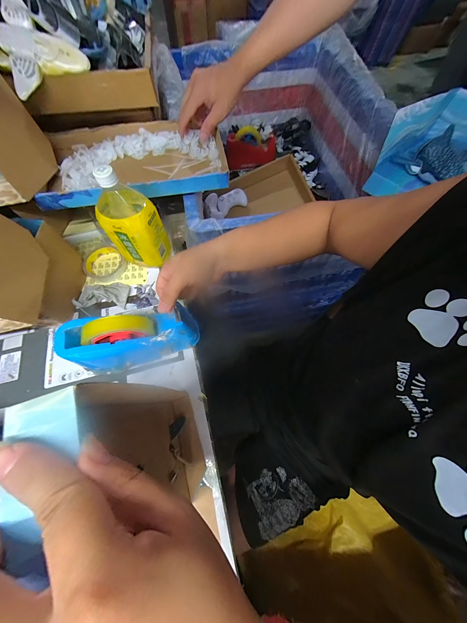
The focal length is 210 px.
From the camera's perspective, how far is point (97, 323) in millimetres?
292

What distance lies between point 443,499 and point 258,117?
126.0 cm

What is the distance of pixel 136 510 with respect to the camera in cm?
9.7

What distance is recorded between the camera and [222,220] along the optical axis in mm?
404

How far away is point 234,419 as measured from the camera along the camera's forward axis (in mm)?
544

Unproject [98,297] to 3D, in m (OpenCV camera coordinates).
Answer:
(-0.287, -0.031, 0.438)

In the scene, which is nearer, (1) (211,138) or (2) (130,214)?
(2) (130,214)

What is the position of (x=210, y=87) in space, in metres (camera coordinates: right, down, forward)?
(-0.043, -0.414, 0.381)

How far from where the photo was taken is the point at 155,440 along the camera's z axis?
0.867 ft

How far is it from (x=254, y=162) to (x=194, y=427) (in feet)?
3.207

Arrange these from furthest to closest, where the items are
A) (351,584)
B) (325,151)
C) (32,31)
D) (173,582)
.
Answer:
(325,151), (351,584), (32,31), (173,582)

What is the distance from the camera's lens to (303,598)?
22.23 inches

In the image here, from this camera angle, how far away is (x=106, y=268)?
0.480 meters

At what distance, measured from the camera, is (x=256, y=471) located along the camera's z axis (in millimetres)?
504

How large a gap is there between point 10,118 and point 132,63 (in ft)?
0.781

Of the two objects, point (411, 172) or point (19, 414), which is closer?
point (19, 414)

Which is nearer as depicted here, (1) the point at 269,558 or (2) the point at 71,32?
(2) the point at 71,32

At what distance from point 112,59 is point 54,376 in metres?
0.625

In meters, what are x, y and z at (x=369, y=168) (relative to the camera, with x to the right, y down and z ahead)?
(0.435, -0.460, 0.660)

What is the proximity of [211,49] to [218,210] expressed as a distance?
53.8 cm

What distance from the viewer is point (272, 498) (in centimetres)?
44.0

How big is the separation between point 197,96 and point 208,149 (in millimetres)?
88

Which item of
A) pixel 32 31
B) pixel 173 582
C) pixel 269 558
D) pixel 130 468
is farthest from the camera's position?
pixel 269 558
